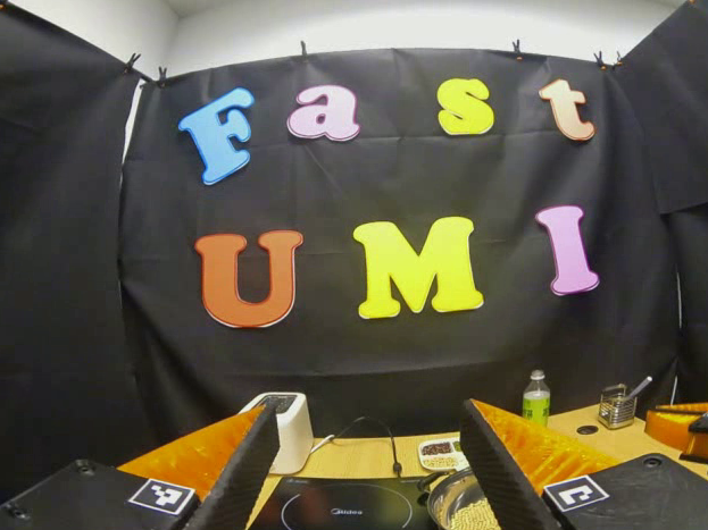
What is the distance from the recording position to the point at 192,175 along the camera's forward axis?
1.006 meters

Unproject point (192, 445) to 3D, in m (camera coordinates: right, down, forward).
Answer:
(-0.057, 0.072, 0.104)

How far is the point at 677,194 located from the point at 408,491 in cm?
117.6

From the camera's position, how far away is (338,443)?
764mm

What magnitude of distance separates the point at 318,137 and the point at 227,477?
1.068 m

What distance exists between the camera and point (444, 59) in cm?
105.8

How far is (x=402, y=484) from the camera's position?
51.3cm

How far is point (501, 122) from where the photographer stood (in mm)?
1020

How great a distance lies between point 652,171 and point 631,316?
1.766ft

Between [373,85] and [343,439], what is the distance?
1.175 meters

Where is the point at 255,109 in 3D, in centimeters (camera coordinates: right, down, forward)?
(-32.4, -55.9, 103.4)

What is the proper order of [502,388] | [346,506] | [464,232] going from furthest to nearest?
[464,232]
[502,388]
[346,506]

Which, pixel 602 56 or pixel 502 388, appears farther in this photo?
pixel 602 56

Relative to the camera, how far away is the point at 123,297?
3.030 ft

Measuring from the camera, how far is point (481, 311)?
0.909m

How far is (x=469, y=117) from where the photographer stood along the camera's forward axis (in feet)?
3.374

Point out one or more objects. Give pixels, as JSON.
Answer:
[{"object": "pot", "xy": [472, 516]}]
